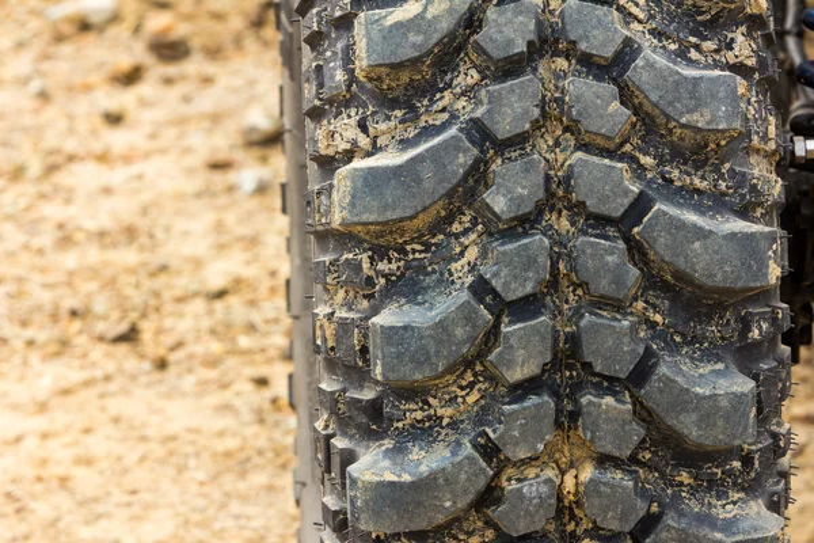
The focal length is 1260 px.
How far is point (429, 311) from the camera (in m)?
0.791
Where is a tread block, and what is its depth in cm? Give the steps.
Position in the image: (402, 181)
Edge pixels: (331, 212), (478, 151)
Size in the image = sqrt((478 - 331)^2 + (212 - 151)^2) = 159 px
True size ≈ 10.0 cm
Depth = focal length * true size / size in the image = 1260 * 10.0 / 159 = 79.2 cm
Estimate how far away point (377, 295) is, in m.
0.825
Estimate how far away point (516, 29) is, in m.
0.784
